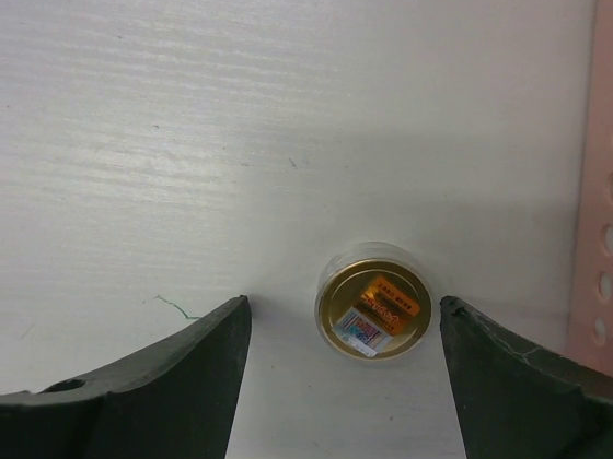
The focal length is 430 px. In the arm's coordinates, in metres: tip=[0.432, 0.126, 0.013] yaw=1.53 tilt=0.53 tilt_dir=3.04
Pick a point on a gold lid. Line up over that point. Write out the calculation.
Gold lid: at (376, 307)
Going straight down, the gripper lands at: (345, 305)
Error right in the picture ≈ 0.010 m
Error up in the picture ≈ 0.005 m
Picture right, in the arm's axes = (cos(yaw), sin(yaw)) = (cos(1.53), sin(1.53)) = (0.041, 0.999)
Picture up, in the arm's axes = (-sin(yaw), cos(yaw)) = (-0.999, 0.041)
Move = error right × picture right + error up × picture up = 0.010 × (0.041, 0.999) + 0.005 × (-0.999, 0.041) = (-0.005, 0.010) m
New position = tip + move = (0.432, 0.126) + (-0.005, 0.010) = (0.427, 0.136) m
Length of the move = √((-0.005)² + 0.010²) = 0.011 m
Lined up before moving (within 0.02 m)? 0.011 < 0.02, so yes
